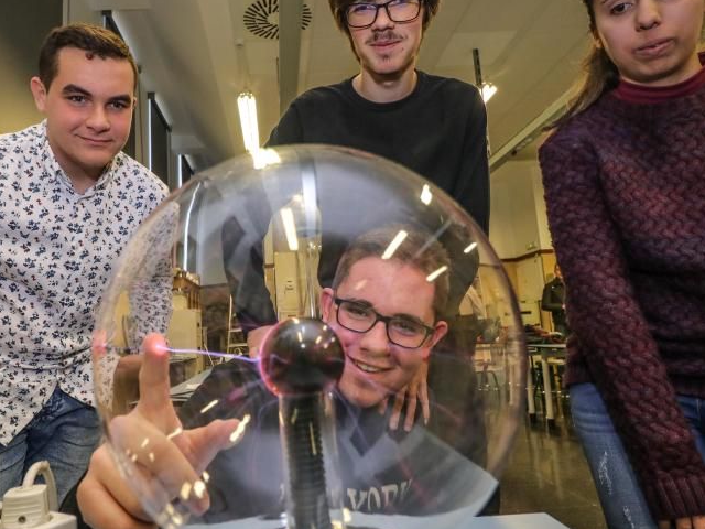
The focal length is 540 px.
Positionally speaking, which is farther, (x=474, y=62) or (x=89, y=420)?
(x=474, y=62)

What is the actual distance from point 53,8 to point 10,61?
2.33ft

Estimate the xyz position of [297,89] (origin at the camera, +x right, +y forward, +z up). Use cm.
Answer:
(-48, 460, 149)

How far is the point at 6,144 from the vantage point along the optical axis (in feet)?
3.41

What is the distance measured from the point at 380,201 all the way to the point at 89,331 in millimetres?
927

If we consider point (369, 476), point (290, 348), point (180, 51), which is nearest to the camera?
point (290, 348)

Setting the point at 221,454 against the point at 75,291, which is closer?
the point at 221,454

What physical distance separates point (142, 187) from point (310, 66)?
12.2 feet

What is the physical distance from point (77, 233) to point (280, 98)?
3.78 meters

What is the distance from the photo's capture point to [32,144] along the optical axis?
107 cm

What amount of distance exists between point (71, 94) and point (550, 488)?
286cm

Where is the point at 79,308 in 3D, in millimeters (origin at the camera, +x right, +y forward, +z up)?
(-559, 1041, -89)

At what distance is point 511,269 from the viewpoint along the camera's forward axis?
8.22 metres

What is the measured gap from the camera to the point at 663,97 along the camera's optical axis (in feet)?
2.88

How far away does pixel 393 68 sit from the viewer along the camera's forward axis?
97 cm

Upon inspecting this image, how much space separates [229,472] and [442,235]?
23 cm

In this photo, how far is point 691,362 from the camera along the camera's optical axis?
82 centimetres

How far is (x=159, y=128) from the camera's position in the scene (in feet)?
17.1

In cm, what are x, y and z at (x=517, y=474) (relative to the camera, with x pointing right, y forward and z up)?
(92, 320, -120)

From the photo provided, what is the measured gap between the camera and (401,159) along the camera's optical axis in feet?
3.05

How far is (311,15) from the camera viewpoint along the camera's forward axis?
152 inches

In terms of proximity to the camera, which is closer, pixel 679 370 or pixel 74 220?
pixel 679 370

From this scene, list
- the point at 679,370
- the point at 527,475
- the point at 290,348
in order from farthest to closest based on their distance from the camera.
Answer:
1. the point at 527,475
2. the point at 679,370
3. the point at 290,348
